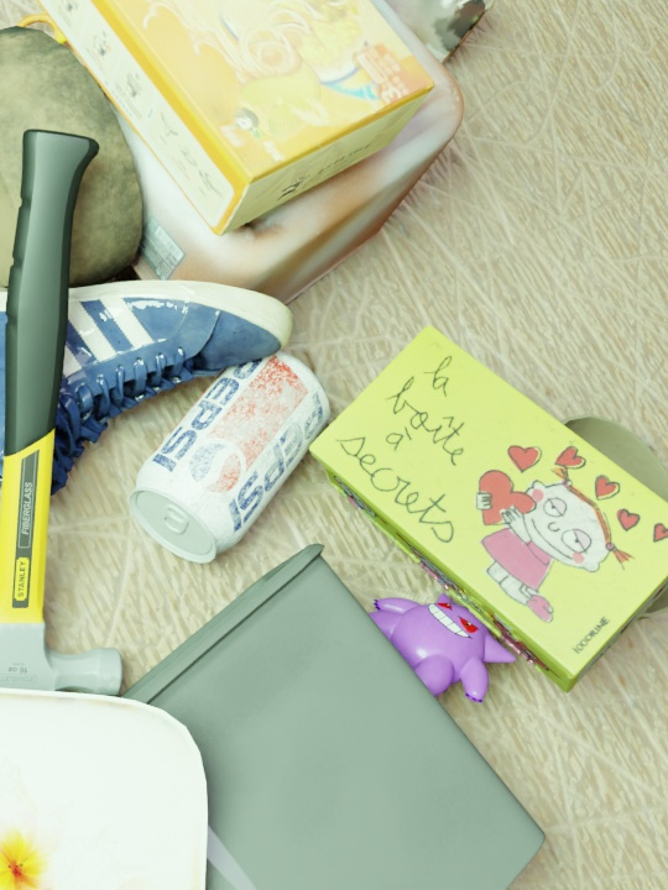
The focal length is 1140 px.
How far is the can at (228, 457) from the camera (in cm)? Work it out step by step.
Endpoints: (307, 367), (157, 542)
Physical span ≈ 15.0 cm
Span in the image = √((307 − 157)² + (542 − 367)²) = 230 px
Depth = focal length × physical span / span in the image = 1140 × 15.0 / 230 = 74.3 cm
